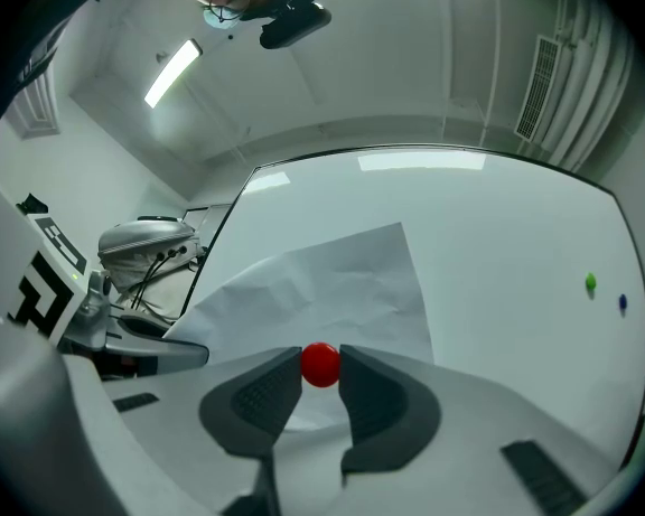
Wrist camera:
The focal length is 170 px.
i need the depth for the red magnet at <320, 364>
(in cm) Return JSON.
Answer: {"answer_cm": 9.7}
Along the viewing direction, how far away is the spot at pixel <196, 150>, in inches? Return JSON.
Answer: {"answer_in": 95.4}
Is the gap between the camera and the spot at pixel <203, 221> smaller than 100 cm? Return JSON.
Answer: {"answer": false}
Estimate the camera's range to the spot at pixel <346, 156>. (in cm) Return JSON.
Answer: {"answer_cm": 39.3}
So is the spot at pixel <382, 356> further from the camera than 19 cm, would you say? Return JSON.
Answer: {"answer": false}
